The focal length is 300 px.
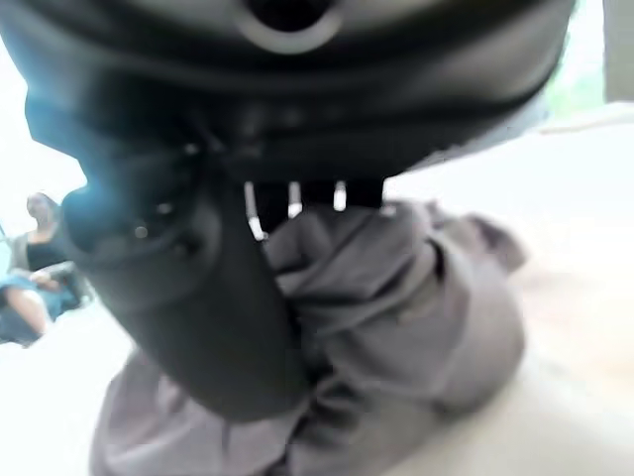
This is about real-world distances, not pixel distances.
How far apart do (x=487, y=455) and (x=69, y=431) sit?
0.627 ft

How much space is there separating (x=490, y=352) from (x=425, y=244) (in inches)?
1.56

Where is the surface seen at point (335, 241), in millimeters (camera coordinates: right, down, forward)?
(6, -2, 92)

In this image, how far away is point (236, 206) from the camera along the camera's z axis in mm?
68

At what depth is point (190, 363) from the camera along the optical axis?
0.074 meters

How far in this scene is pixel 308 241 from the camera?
95 millimetres

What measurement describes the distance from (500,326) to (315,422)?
0.066m

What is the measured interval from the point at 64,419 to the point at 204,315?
16.2 cm

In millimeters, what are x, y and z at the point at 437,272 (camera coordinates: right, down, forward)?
(39, 8, 95)

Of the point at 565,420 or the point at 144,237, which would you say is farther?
the point at 565,420

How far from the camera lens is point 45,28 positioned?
0.045m

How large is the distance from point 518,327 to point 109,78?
12.4 centimetres

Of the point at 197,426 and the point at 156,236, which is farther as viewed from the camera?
the point at 197,426

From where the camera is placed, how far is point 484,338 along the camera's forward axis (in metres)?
0.092

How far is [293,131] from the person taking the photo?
2.40 inches

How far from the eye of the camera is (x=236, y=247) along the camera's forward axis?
0.069 meters

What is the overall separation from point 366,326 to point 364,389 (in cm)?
1.9

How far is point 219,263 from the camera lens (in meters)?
0.066

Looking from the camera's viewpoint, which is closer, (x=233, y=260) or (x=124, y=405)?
(x=233, y=260)

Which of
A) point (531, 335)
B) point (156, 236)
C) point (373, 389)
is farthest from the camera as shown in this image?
point (531, 335)

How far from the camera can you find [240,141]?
6.1cm

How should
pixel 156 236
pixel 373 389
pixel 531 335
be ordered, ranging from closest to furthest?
pixel 156 236 < pixel 373 389 < pixel 531 335

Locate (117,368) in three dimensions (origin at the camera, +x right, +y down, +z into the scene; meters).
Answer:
(-0.122, 0.075, 0.186)
